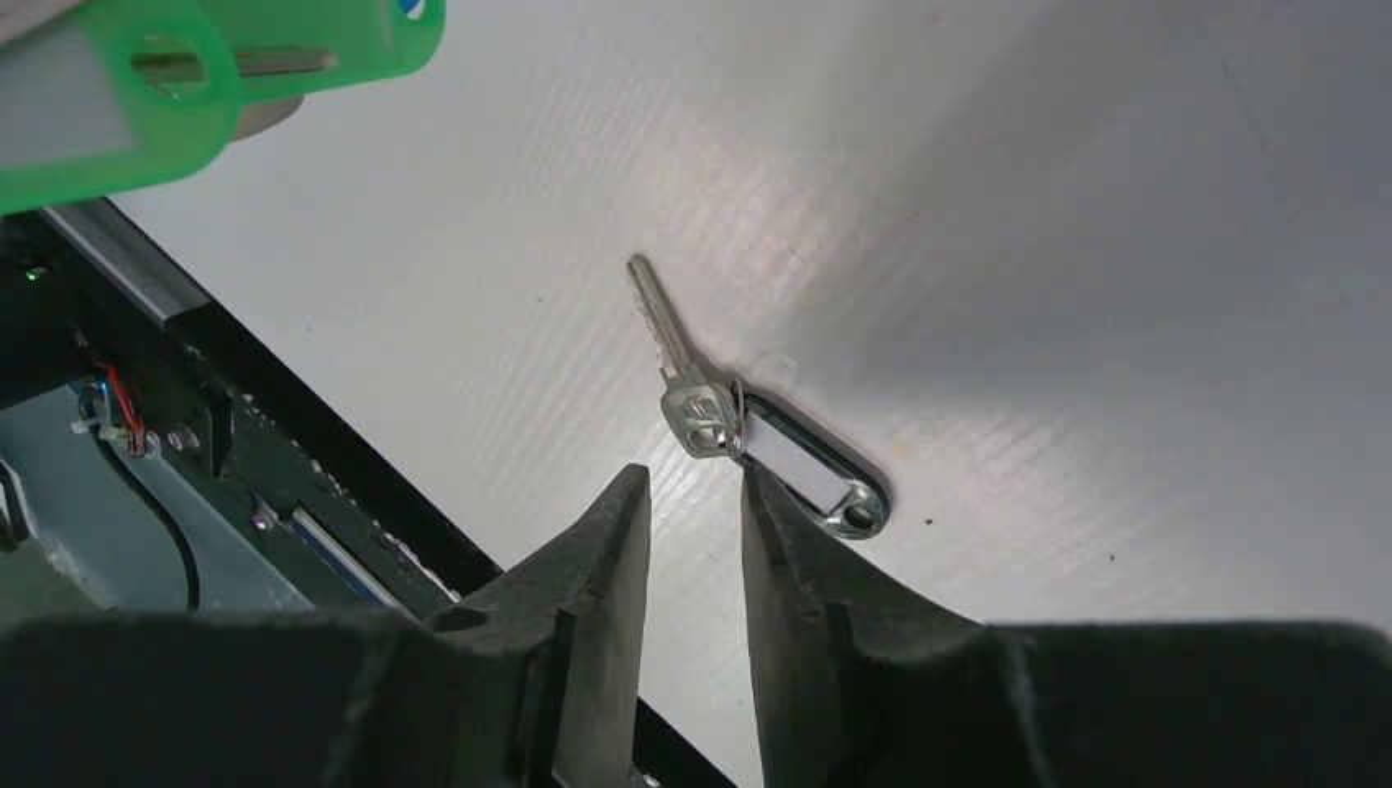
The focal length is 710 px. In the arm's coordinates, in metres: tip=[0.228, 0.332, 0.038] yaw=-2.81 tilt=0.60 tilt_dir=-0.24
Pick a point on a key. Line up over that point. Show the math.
Key: at (698, 403)
Where the gripper would land: (746, 416)
Gap right in the image ≈ -0.014 m
Gap up in the image ≈ -0.001 m
Image right, in the arm's axes = (cos(yaw), sin(yaw)) = (cos(-2.81), sin(-2.81)) = (-0.946, -0.326)
Image up, in the arm's axes = (-sin(yaw), cos(yaw)) = (0.326, -0.946)
Move = gap right * image right + gap up * image up = -0.014 * (-0.946, -0.326) + (-0.001) * (0.326, -0.946) = (0.013, 0.006) m
Target = tip + move = (0.228, 0.332) + (0.013, 0.006) = (0.241, 0.338) m
Distance to move = sqrt(0.013^2 + 0.006^2) = 0.014 m
Already lined up (within 0.02 m)? 0.014 < 0.02, so yes
